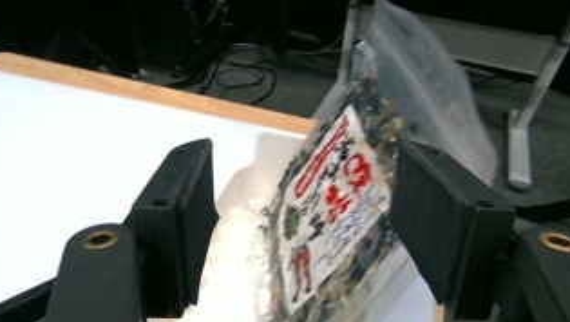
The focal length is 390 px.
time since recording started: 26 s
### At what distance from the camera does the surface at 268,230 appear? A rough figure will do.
35 cm.

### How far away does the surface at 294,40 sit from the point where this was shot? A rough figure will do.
209 cm.

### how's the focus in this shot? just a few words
a bit soft and blurry

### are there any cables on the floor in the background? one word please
yes

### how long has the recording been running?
it's been running for 26 seconds.

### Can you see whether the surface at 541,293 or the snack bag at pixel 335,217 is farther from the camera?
The snack bag at pixel 335,217.

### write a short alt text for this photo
a clear bag with a red and white label sits between two black gripper fingers above a white table.

